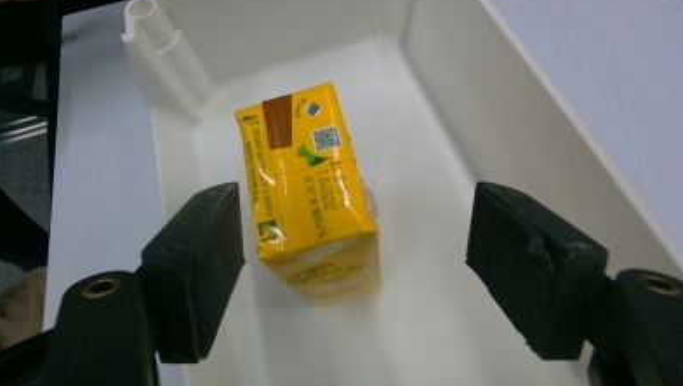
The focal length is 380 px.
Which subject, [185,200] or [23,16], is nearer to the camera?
[185,200]

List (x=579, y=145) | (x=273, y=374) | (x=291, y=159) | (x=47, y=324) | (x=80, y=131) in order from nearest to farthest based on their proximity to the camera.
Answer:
(x=291, y=159) → (x=579, y=145) → (x=273, y=374) → (x=47, y=324) → (x=80, y=131)

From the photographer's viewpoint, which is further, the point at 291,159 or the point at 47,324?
the point at 47,324

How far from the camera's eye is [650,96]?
26.1 centimetres

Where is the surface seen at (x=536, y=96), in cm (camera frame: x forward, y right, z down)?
(18.0, 9.2, -4.6)

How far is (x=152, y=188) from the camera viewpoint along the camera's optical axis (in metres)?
0.261

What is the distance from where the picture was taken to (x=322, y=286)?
17.0 cm

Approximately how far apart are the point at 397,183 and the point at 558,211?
9.4 centimetres

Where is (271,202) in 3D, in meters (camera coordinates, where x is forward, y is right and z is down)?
(0.127, -0.023, 0.003)

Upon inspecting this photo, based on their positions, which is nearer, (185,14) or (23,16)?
(185,14)

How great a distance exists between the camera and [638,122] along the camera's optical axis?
0.832 feet

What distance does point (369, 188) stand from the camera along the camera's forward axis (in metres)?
0.245

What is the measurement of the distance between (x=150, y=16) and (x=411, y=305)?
0.741ft

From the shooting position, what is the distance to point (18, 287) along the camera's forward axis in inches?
13.19

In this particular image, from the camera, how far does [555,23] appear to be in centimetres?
29.8

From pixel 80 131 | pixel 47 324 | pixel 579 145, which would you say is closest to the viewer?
pixel 579 145

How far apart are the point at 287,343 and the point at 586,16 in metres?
0.326

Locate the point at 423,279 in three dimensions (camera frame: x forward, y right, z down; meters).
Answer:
(0.217, 0.047, 0.049)

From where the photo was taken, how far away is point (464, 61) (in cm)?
22.7

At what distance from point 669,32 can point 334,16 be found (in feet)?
0.817

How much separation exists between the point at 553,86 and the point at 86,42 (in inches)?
14.52

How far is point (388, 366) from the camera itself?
0.199 m
